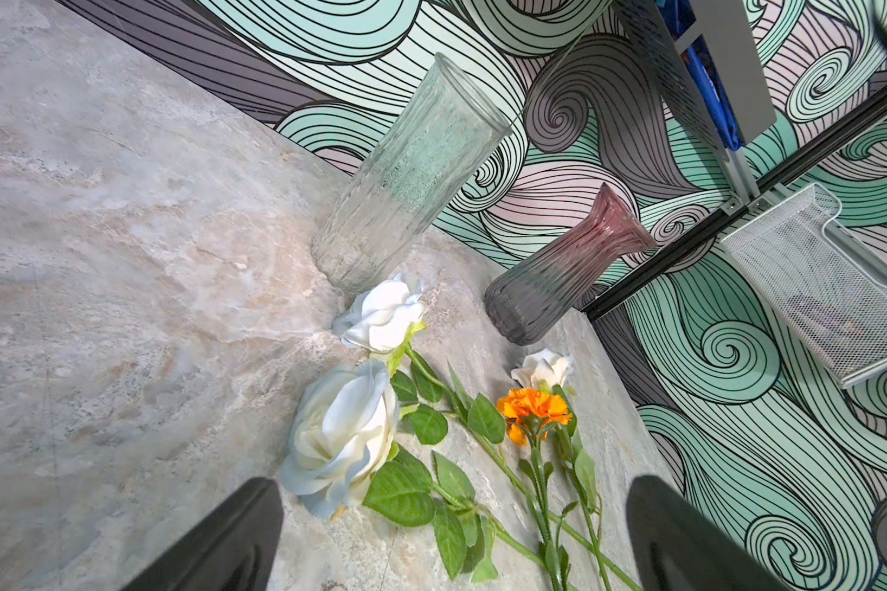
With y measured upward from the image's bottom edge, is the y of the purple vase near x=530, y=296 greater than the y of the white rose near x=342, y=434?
yes
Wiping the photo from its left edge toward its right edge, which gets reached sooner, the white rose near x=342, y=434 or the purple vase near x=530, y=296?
the white rose
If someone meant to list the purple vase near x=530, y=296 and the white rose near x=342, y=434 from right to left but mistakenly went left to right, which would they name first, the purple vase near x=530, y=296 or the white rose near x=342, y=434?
the white rose
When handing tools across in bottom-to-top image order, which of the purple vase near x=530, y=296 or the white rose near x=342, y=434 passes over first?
the white rose
